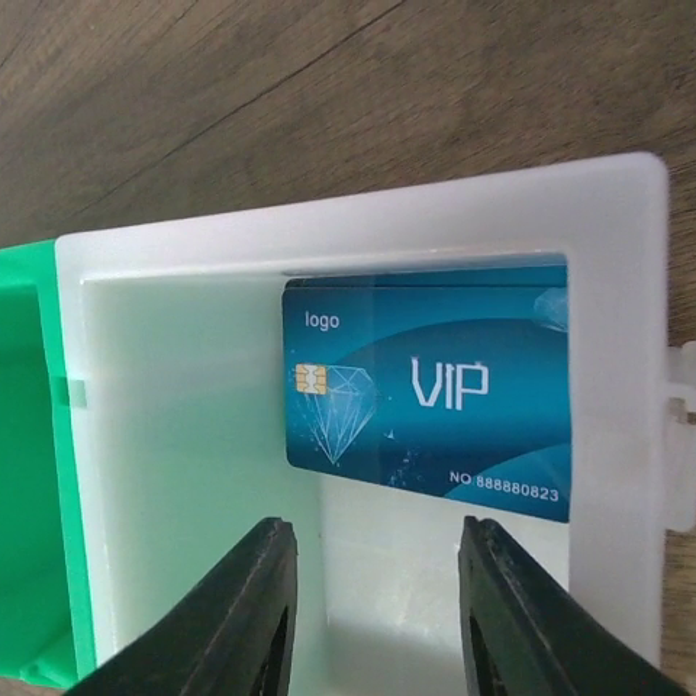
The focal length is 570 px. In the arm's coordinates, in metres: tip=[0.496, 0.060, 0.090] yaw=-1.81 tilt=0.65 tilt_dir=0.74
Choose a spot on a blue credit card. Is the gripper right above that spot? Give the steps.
Blue credit card: at (428, 387)
Going straight down, the gripper lands at: (493, 471)
Offset right in the picture ≈ -0.017 m
Offset up in the picture ≈ 0.020 m
Picture right, in the arm's axes = (cos(yaw), sin(yaw)) = (cos(-1.81), sin(-1.81)) = (-0.237, -0.972)
Picture up, in the arm's axes = (-sin(yaw), cos(yaw)) = (0.972, -0.237)
Move = offset right · picture right + offset up · picture up = -0.017 · (-0.237, -0.972) + 0.020 · (0.972, -0.237) = (0.023, 0.012) m
Target = tip + move = (0.496, 0.060) + (0.023, 0.012) = (0.519, 0.072) m
Distance to move = √(0.023² + 0.012²) = 0.026 m
Lined up (within 0.02 m)? 0.026 ≥ 0.02, so no
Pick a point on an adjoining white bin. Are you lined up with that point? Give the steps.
Adjoining white bin: at (167, 303)
Going straight down, the gripper lands at: (493, 471)
Offset right in the picture ≈ -0.068 m
Offset up in the picture ≈ 0.041 m
Picture right, in the arm's axes = (cos(yaw), sin(yaw)) = (cos(-1.81), sin(-1.81)) = (-0.237, -0.972)
Picture up, in the arm's axes = (-sin(yaw), cos(yaw)) = (0.972, -0.237)
Move = offset right · picture right + offset up · picture up = -0.068 · (-0.237, -0.972) + 0.041 · (0.972, -0.237) = (0.056, 0.056) m
Target = tip + move = (0.496, 0.060) + (0.056, 0.056) = (0.552, 0.116) m
Distance to move = √(0.056² + 0.056²) = 0.079 m
Lined up (within 0.02 m)? 0.079 ≥ 0.02, so no
